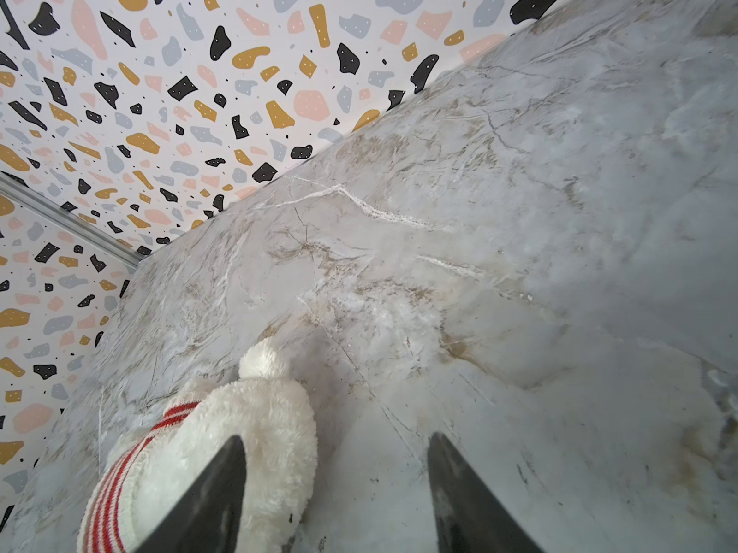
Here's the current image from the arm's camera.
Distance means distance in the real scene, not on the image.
Please determine how far apart point [663, 83] and point [183, 106] are.
~63.8 cm
between point [368, 176] and point [235, 460] which is further from camera
point [368, 176]
nearer the camera? point [88, 354] or point [663, 83]
point [663, 83]
